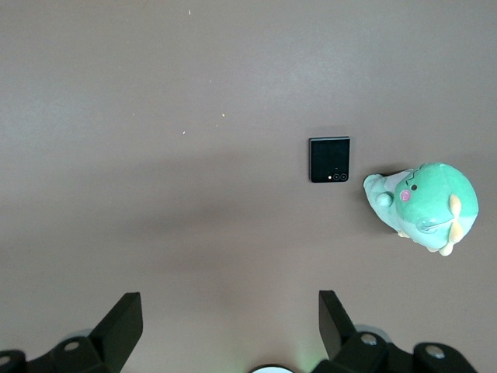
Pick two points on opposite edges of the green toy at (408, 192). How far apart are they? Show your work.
Actual size ≈ 18.3 cm
Edge pixels: (373, 175), (472, 224)
Apparent size = √((472 − 373)² + (224 − 175)²) = 110 px
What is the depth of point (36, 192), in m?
0.597
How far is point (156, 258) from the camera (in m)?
0.626
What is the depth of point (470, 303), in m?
0.627
